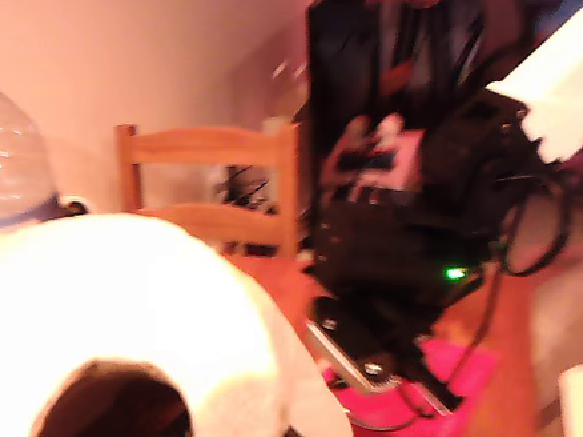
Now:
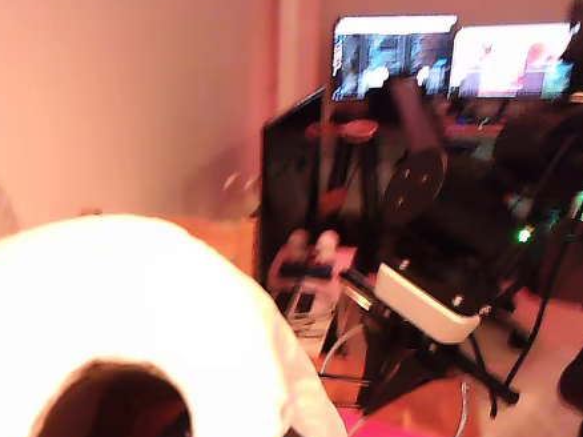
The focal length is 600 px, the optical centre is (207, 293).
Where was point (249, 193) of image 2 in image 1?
[300, 83]
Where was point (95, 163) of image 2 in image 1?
[128, 69]
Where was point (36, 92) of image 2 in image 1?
[57, 0]
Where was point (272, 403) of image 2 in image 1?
moved
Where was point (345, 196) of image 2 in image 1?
[412, 70]
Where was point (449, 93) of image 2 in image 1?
out of view
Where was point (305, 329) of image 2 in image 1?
hidden
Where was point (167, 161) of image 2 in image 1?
[207, 57]
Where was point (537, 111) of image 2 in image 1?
moved
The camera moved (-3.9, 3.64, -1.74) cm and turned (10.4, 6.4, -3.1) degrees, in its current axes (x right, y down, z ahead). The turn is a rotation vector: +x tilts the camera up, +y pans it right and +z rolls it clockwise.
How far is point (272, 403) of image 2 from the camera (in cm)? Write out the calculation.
Match in image 1: it moved, so can't triangulate
Depth by eye ~ 10.1 cm
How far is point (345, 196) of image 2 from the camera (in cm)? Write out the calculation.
Match in image 1: (412, 70)
Lens distortion: small
Without the rotation = (412, 70) rotated by (-10.4, -6.4, 3.1) degrees = (340, 201)
Disparity in x = 340 - 345 = -5 px, too small to triangulate
Depth by eye ~ 332.0 cm
